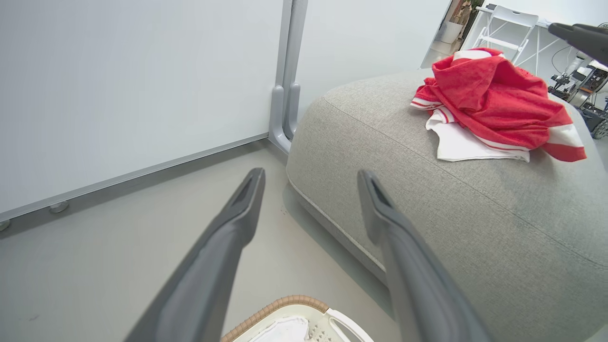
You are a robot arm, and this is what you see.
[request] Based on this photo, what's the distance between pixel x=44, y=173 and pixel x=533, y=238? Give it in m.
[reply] 0.759 m
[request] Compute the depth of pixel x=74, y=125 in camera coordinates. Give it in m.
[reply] 0.396 m
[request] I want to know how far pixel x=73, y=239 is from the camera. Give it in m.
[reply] 0.440 m
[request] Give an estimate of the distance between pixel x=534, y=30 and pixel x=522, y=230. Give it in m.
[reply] 3.431 m
